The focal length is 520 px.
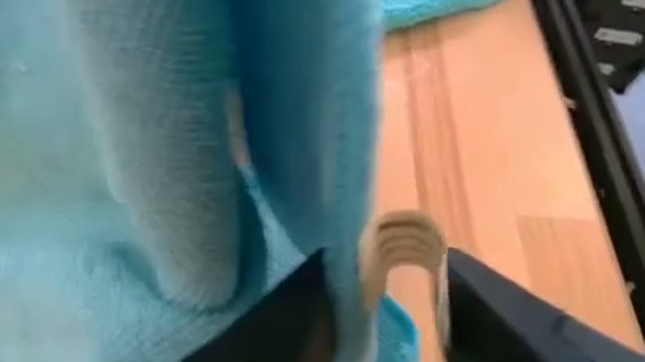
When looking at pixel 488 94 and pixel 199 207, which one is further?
pixel 488 94

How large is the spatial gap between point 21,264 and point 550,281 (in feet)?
0.68

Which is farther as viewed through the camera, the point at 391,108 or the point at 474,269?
the point at 391,108

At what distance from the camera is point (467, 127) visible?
0.26m

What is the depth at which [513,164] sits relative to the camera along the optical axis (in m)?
0.25

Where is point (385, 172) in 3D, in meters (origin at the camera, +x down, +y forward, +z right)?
(-0.004, 0.239, 0.029)

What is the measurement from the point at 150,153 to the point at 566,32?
11.28 inches

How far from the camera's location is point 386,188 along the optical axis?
0.23m

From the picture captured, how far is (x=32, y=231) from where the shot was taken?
0.616 ft

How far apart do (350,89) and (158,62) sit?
0.142 feet

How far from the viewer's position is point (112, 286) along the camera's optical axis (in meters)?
0.17

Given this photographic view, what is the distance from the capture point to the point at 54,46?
0.754 feet

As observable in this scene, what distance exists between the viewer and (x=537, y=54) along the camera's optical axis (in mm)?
306

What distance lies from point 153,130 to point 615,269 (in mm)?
212

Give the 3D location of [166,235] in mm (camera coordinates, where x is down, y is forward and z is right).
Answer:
(15, 140, -42)

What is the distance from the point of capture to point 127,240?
0.604 ft

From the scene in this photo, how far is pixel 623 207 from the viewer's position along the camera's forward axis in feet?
0.81

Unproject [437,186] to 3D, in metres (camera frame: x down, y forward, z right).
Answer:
(0.003, 0.239, 0.054)

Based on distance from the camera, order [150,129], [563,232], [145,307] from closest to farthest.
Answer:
1. [150,129]
2. [145,307]
3. [563,232]

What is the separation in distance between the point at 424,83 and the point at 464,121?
0.099 feet

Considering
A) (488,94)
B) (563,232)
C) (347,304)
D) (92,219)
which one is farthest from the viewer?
(488,94)

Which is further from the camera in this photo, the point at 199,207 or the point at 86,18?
the point at 199,207

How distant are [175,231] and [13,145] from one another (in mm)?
112
